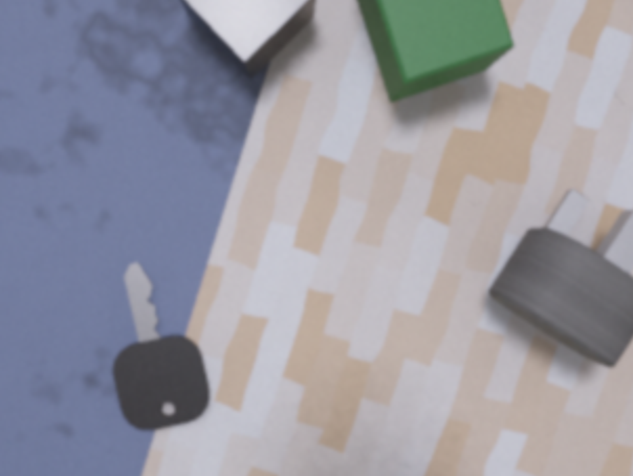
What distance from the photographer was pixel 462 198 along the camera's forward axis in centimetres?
23.4

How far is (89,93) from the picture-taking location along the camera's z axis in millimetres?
231

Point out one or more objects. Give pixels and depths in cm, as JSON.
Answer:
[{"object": "block", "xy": [432, 9], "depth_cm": 20.2}, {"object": "key", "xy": [158, 368], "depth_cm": 22.9}, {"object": "charger", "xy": [579, 284], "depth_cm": 20.0}]

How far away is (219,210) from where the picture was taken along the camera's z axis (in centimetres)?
23.2

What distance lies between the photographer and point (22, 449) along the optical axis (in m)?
0.231

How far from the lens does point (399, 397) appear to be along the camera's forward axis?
234mm

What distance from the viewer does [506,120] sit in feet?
0.770
